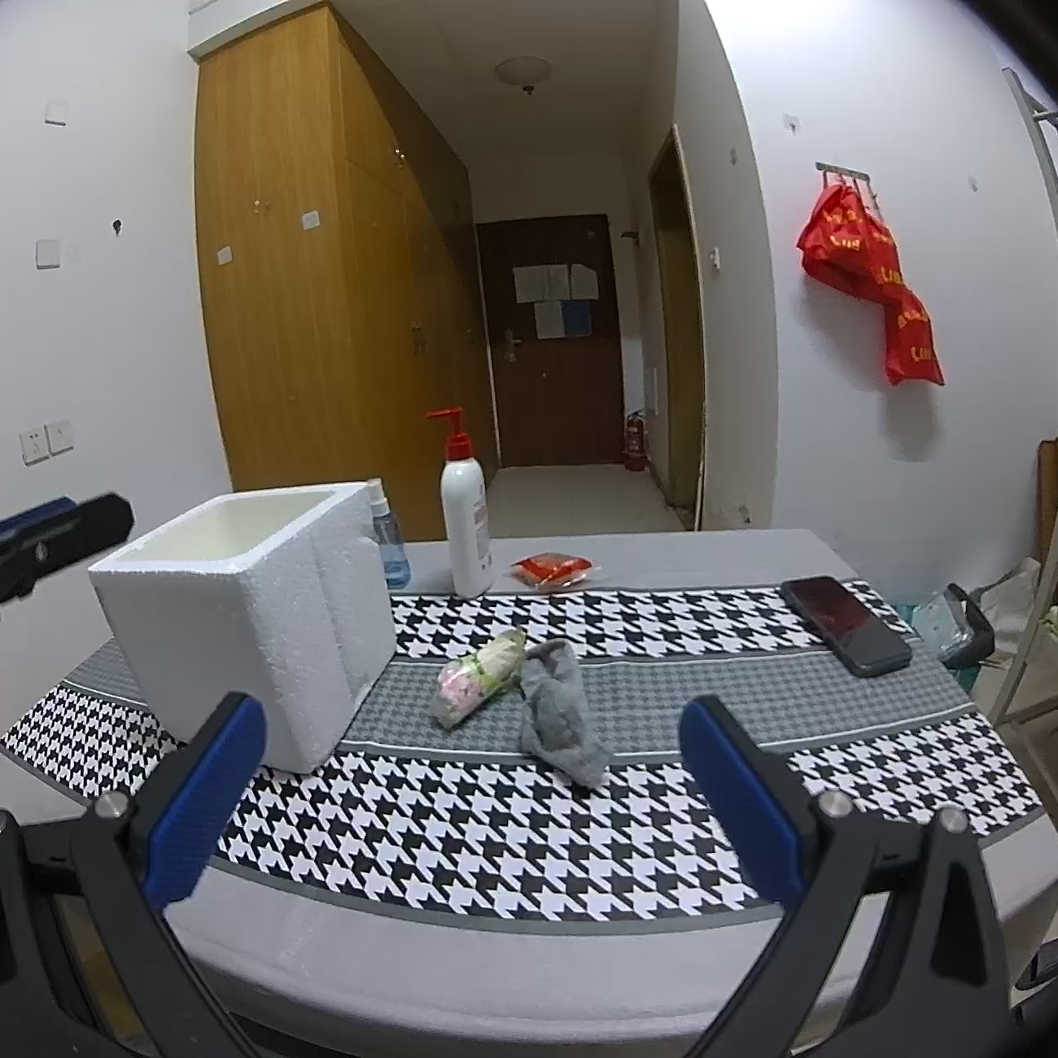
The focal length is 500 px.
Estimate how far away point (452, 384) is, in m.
2.71
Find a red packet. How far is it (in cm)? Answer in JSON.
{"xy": [553, 570], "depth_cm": 53.5}
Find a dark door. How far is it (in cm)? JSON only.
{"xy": [548, 343], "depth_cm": 367.6}
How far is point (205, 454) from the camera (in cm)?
158.7
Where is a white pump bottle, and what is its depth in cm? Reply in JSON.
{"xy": [469, 522], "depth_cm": 51.2}
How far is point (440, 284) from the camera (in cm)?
245.4
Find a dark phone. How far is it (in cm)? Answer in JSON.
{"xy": [847, 625], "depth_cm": 37.2}
